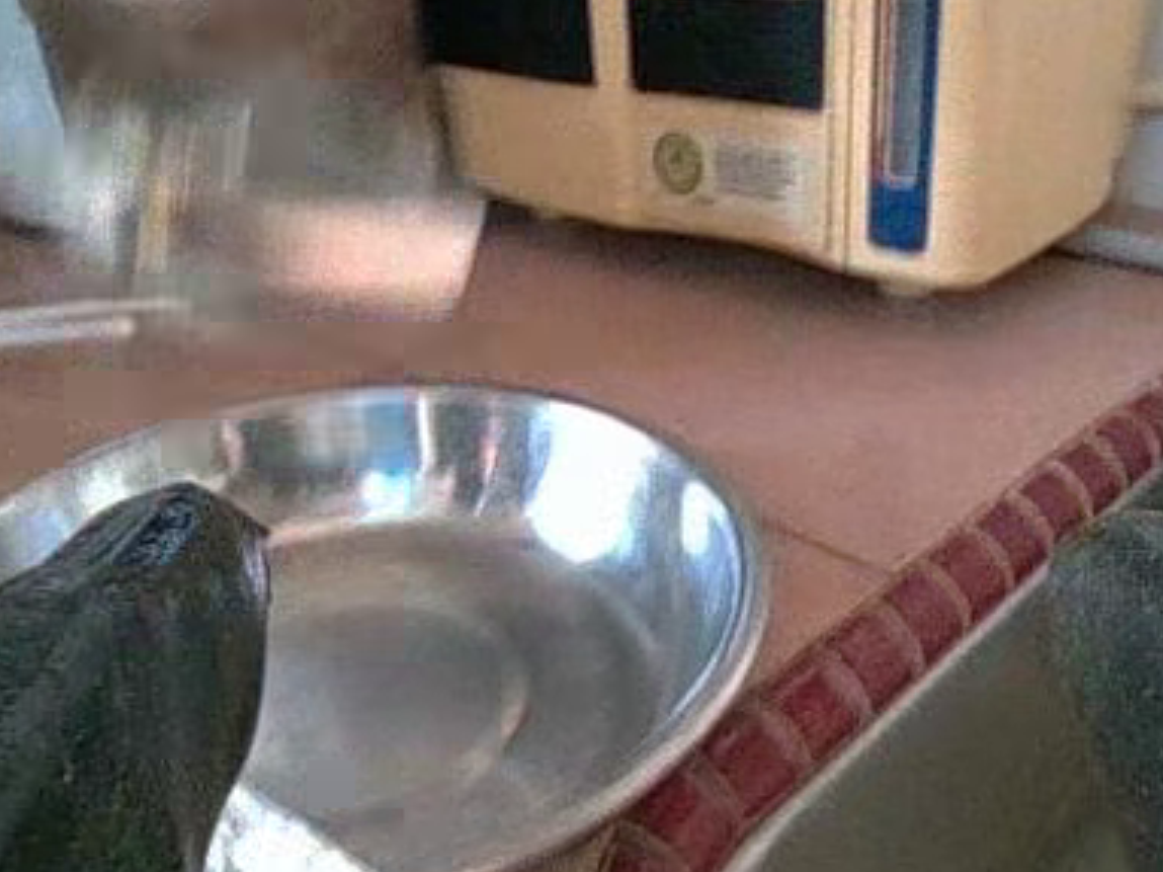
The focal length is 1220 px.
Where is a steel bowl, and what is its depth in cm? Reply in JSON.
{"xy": [520, 609], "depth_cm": 25.6}
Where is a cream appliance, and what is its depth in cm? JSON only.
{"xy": [818, 22], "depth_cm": 32.6}
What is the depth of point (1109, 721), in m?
0.092
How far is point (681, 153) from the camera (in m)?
0.375
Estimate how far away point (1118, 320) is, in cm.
36.1
